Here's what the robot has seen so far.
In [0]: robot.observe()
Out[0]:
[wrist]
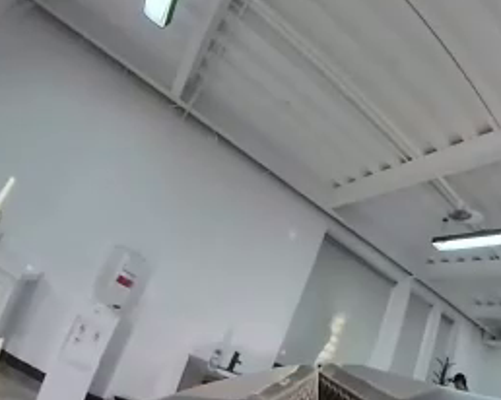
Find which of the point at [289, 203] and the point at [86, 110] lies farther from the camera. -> point at [289, 203]
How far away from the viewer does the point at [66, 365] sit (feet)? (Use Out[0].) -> 6.0
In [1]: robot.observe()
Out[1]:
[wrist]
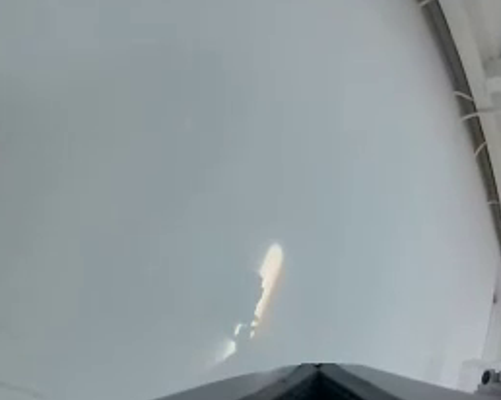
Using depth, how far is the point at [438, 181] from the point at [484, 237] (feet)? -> 4.6
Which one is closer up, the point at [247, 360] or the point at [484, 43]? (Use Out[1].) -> point at [247, 360]
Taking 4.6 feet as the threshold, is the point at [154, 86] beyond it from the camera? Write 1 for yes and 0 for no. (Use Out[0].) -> 1
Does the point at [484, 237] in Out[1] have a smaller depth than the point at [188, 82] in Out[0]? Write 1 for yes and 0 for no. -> 1
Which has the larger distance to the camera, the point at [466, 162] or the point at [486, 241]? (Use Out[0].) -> point at [486, 241]
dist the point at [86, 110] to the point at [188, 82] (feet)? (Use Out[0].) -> 3.3
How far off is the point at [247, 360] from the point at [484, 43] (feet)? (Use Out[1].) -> 6.5
